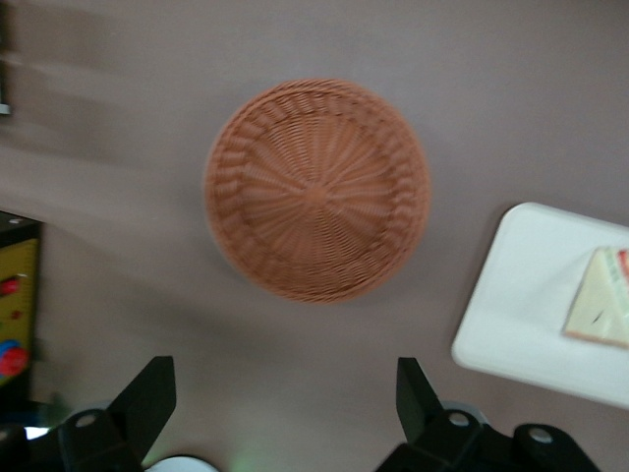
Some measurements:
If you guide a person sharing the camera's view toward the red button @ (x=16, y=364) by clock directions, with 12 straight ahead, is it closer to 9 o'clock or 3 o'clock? 9 o'clock
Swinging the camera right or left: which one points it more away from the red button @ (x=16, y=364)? right
